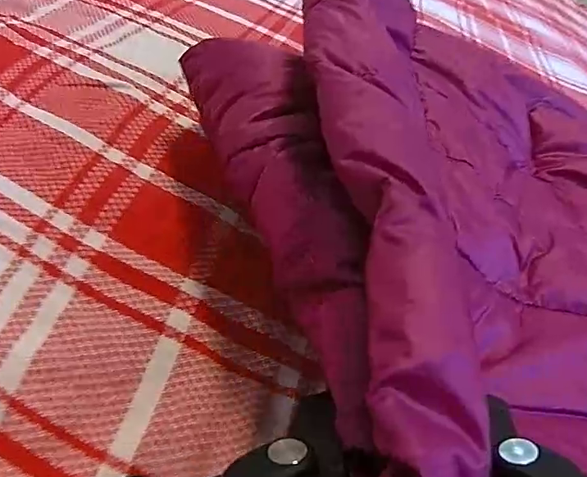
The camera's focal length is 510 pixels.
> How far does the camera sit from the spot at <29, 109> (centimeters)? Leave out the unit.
19.8
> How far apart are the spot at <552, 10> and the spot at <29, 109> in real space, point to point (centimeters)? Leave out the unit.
87.0
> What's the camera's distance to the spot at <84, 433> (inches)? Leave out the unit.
4.8
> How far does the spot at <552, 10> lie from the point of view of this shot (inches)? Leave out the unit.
29.6
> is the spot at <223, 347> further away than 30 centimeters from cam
no
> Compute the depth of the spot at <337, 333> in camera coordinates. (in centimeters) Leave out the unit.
11.1
